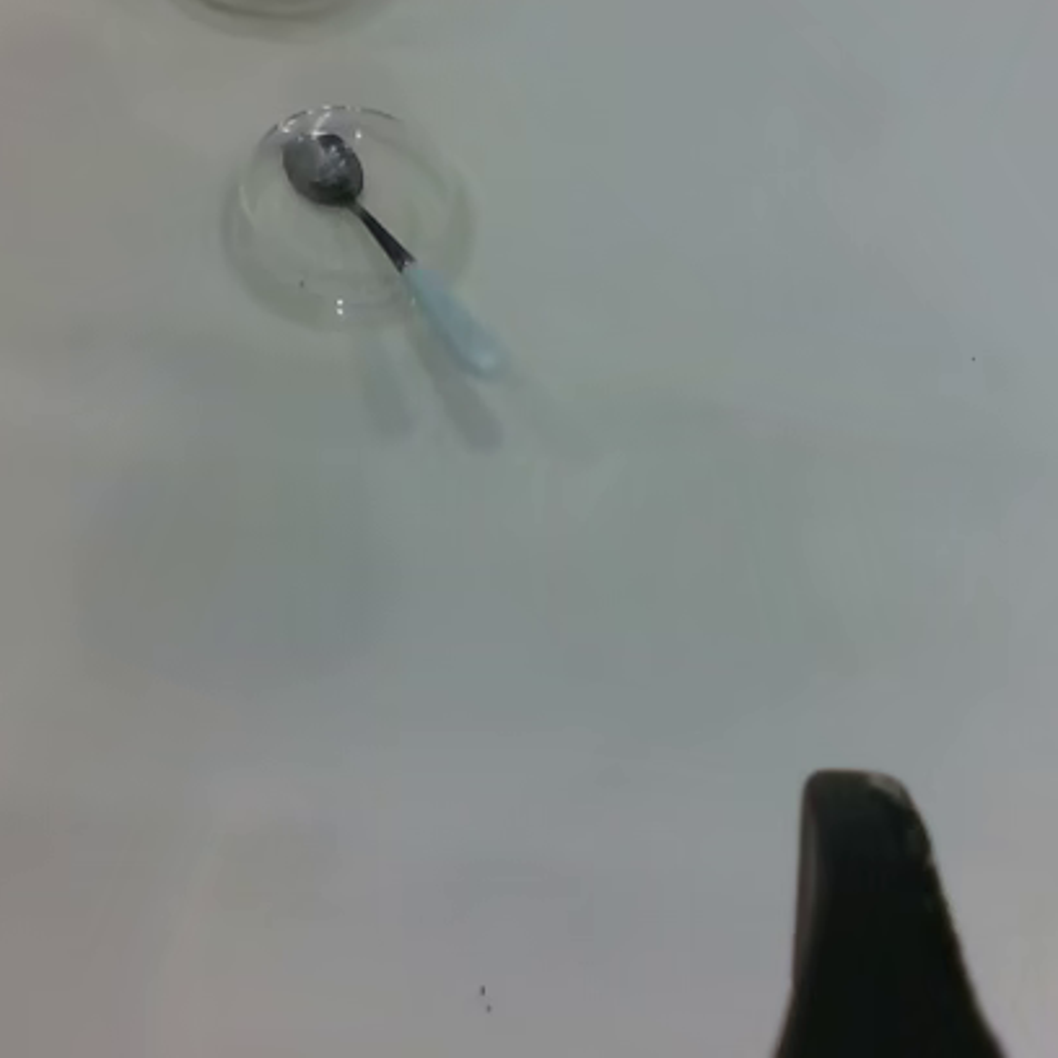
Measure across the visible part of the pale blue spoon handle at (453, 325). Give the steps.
Physical span ≈ 5.2 cm
Opposite edges: (402, 268), (496, 372)
Apparent span = √((496 - 402)² + (372 - 268)²) = 140 px
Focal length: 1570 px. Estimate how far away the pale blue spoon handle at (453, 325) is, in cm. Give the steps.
Depth = focal length × physical span / apparent span = 1570 × 5.2 / 140 = 58.3 cm
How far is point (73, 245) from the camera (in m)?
0.55
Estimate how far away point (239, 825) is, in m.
0.45
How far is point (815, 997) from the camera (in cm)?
9.1
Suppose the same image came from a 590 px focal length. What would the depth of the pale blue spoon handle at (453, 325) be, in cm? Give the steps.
Depth = focal length × physical span / apparent span = 590 × 5.2 / 140 = 21.9 cm
